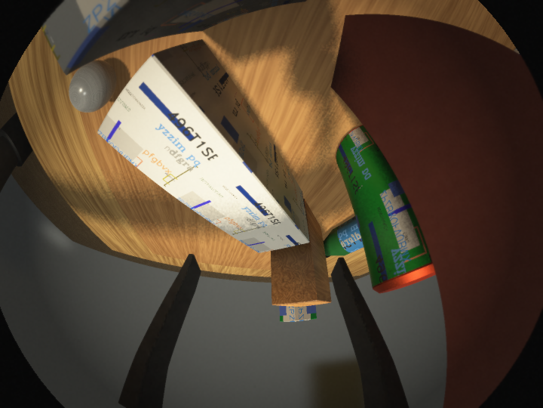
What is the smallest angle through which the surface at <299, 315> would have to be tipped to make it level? Approx. 90 degrees.
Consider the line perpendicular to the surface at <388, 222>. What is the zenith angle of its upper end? Approx. 90 degrees.
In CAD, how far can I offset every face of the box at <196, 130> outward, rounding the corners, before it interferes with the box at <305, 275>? Approx. 14 mm.
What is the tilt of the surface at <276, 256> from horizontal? Approx. 90 degrees.
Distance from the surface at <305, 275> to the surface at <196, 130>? Approx. 152 mm.
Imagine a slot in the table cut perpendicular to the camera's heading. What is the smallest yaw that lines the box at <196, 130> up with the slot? Approx. 63 degrees.
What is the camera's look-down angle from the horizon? Approx. 35 degrees.
